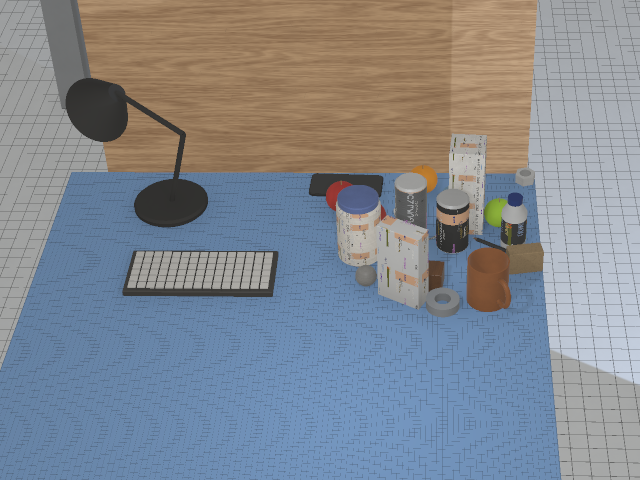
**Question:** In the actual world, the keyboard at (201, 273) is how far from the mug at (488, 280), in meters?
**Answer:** 0.58

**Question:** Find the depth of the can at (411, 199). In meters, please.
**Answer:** 2.74

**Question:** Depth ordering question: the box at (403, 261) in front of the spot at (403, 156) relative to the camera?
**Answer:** yes

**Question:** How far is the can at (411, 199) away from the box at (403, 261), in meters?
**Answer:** 0.21

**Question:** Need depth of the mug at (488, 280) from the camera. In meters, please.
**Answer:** 2.56

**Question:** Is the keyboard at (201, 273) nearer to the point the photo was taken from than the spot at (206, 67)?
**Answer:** yes

